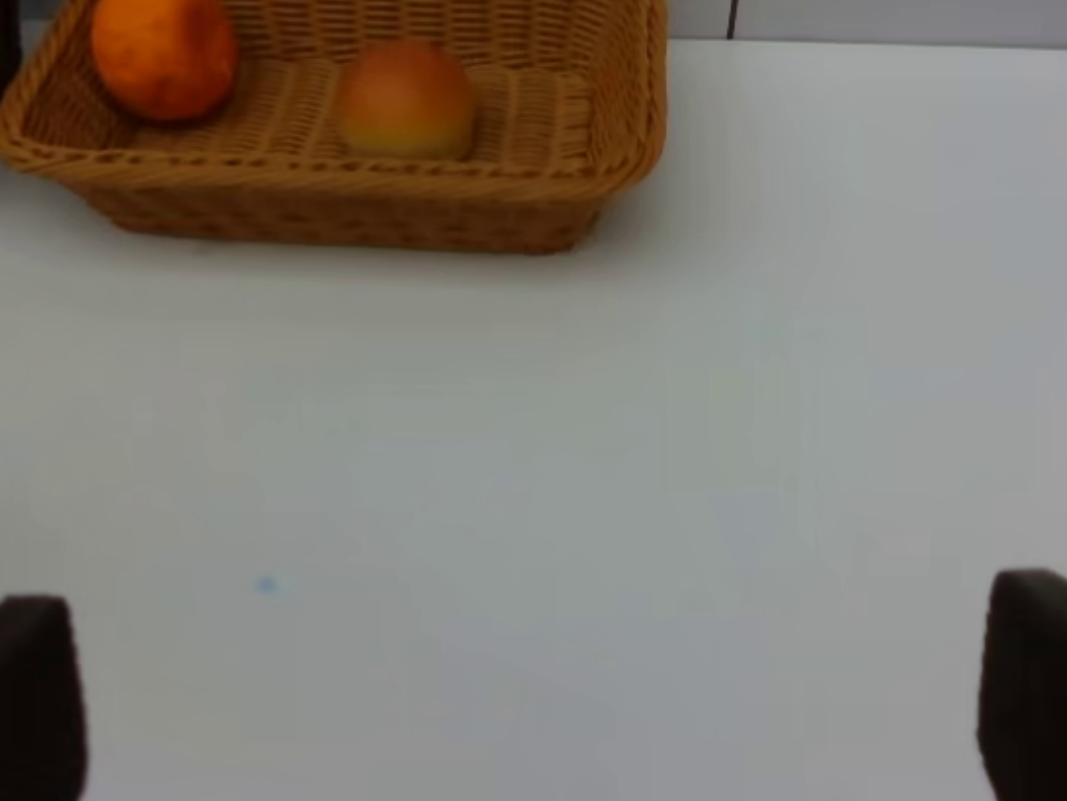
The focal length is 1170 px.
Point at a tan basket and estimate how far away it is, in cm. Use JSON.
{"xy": [610, 65], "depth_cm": 59.3}
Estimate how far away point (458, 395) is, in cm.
48.9
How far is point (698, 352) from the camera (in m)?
0.500
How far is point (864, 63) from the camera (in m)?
0.641
